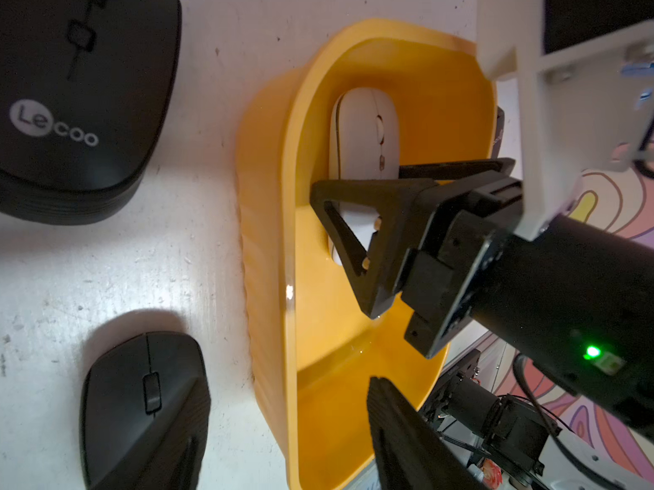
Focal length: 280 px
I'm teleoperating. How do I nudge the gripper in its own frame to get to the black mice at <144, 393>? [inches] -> Left: 2.6 inches / down: 1.3 inches / forward: 0.9 inches
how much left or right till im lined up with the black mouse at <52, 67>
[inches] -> Left: 2.7 inches
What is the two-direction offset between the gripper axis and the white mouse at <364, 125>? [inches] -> Right: 1.9 inches / up: 2.6 inches
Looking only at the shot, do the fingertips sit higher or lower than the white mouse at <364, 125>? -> Lower
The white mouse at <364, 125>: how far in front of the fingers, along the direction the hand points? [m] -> About 0.114 meters
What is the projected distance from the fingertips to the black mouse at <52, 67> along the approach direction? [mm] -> About 31 millimeters
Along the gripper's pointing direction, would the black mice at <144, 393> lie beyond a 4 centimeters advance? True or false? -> False
